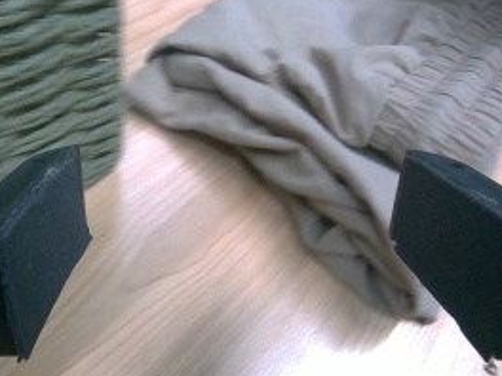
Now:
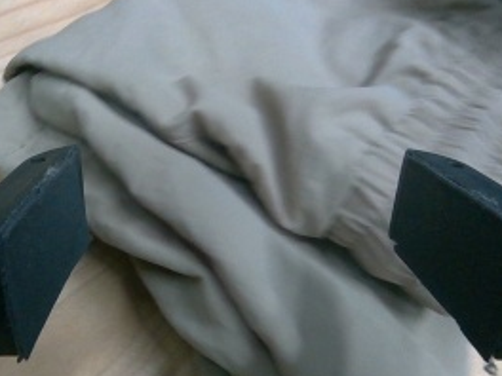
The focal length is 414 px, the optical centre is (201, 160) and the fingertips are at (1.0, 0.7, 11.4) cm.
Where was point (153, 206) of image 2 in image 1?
[263, 116]
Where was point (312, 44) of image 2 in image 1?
[348, 27]
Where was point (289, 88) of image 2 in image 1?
[336, 49]
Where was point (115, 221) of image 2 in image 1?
[240, 129]
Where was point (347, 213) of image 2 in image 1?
[382, 123]
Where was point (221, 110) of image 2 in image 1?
[294, 64]
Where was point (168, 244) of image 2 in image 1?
[274, 139]
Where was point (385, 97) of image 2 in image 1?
[403, 52]
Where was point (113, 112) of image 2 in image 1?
[228, 70]
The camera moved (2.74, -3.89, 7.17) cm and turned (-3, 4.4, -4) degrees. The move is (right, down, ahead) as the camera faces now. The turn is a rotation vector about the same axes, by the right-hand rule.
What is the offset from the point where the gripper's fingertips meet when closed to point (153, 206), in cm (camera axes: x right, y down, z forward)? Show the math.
Match in image 1: (263, 116)
Lens distortion: small
Without the rotation = (263, 116) rotated by (3, -4.4, 4) degrees = (235, 98)
Shift in y = 98 - 206 = -108 px
Pixels from centre = 98 - 160 = -62 px
Depth = (focal length * move down - pixels from centre * move ahead) / shift = (414 * (-3.89) - (-62) * 7.17) / (-108) = (-1610.46 - (-444.54)) / (-108) = -1165.92 / (-108) = 10.8 cm
Right of the camera = (x - centre x) * depth / focal length = (153 - 201) * 10.8 / 414 = -1.3 cm
Down from the camera = (y - centre y) * depth / focal length = (206 - 160) * 10.8 / 414 = 1.2 cm
From the fingertips = (right, down, depth) - fingertips = (-1.3, 1.2, 10.8) - (1.0, 0.7, 11.4) = (-2.3, 0.5, -0.6) cm
Between the fingers? maybe
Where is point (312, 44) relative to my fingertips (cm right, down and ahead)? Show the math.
Match in image 1: (348, 27)
Lens distortion: small
Without the rotation = (348, 27) rotated by (3, -4.4, 4) degrees = (325, 16)
Shift in y = 16 - 44 = -28 px
Pixels from centre = 16 - 160 = -144 px
Depth = (focal length * move down - pixels from centre * move ahead) / shift = (414 * (-3.89) - (-144) * 7.17) / (-28) = (-1610.46 - (-1032.48)) / (-28) = -577.98 / (-28) = 20.6 cm
Right of the camera = (x - centre x) * depth / focal length = (312 - 201) * 20.6 / 414 = 5.5 cm
Down from the camera = (y - centre y) * depth / focal length = (44 - 160) * 20.6 / 414 = -5.8 cm
From the fingertips = (right, down, depth) - fingertips = (5.5, -5.8, 20.6) - (1.0, 0.7, 11.4) = (4.5, -6.5, 9.2) cm
Between the fingers? no
